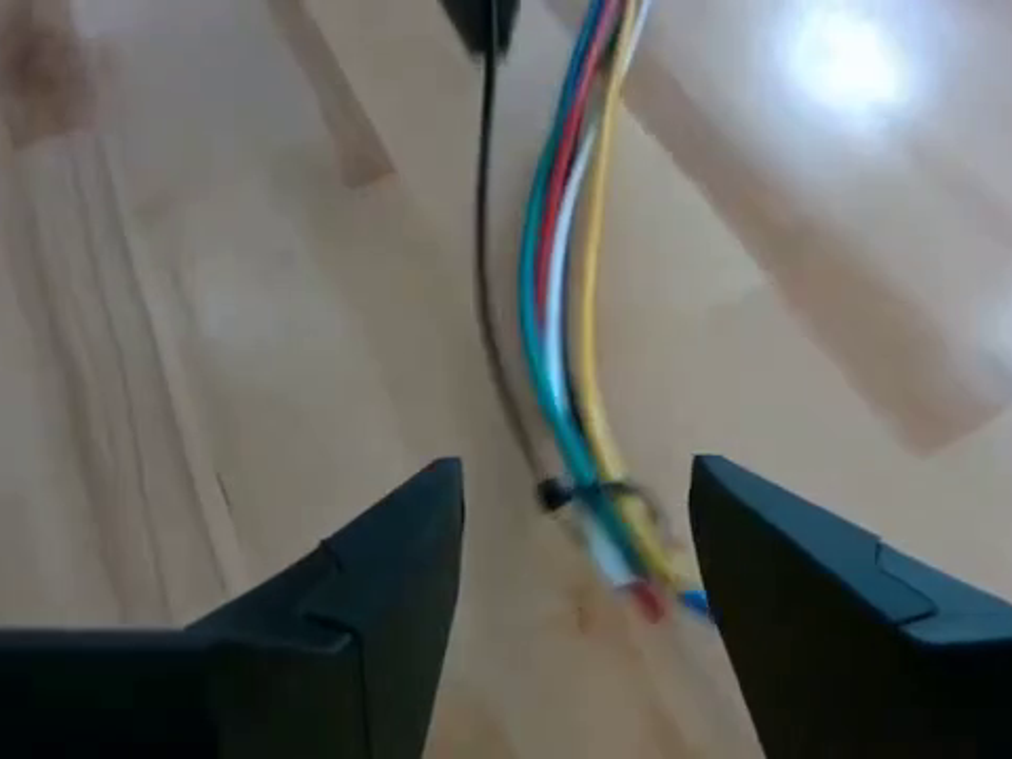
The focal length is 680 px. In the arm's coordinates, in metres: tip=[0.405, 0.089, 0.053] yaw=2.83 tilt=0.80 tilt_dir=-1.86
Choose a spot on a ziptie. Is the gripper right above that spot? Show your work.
Ziptie: pixel (576, 500)
Spot straight below the gripper: (588, 574)
Offset right in the image ≈ -0.002 m
Offset up in the image ≈ 0.020 m
Image right, in the arm's axes = (cos(yaw), sin(yaw)) = (cos(2.83), sin(2.83)) = (-0.952, 0.307)
Image up, in the arm's axes = (-sin(yaw), cos(yaw)) = (-0.307, -0.952)
Move = offset right · image right + offset up · image up = -0.002 · (-0.952, 0.307) + 0.020 · (-0.307, -0.952) = (-0.004, -0.020) m
New position = tip + move = (0.405, 0.089) + (-0.004, -0.020) = (0.401, 0.069) m
Distance to move = √((-0.004)² + (-0.020)²) = 0.02040 m
Lined up (within 0.02 m)? 0.02040 ≥ 0.02, so no
